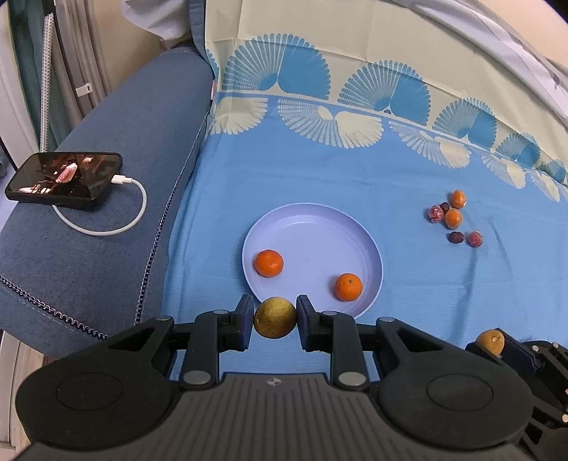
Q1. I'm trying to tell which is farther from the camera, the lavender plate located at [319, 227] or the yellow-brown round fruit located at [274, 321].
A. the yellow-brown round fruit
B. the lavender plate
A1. B.

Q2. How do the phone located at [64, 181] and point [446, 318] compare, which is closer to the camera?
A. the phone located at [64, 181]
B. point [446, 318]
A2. A.

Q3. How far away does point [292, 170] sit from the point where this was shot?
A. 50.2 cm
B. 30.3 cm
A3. A.

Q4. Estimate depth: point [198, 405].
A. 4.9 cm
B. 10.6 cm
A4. A.

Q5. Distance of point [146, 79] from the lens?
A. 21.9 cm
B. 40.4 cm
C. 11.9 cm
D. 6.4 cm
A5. B.

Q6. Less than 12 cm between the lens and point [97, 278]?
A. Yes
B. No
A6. B.

